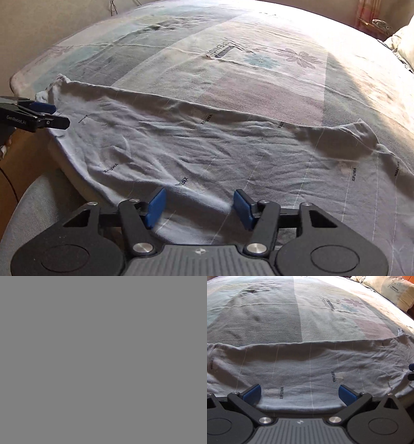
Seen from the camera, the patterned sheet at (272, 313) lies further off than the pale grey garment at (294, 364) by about 9 centimetres.
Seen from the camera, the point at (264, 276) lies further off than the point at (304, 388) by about 46 centimetres.
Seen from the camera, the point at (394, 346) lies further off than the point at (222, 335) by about 8 centimetres.
